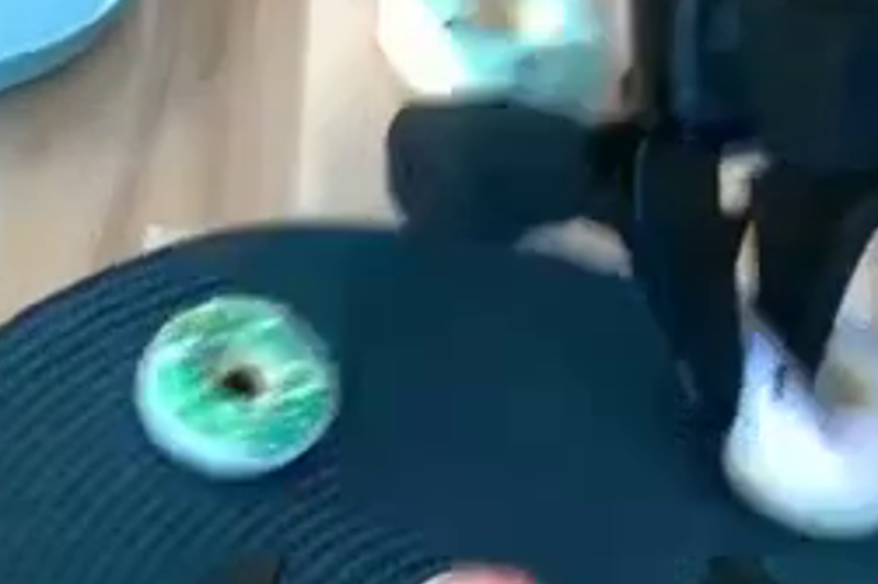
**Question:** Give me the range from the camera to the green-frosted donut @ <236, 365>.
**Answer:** Approximately 30.3 centimeters

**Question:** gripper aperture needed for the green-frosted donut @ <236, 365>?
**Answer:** Approximately 5.2 centimeters

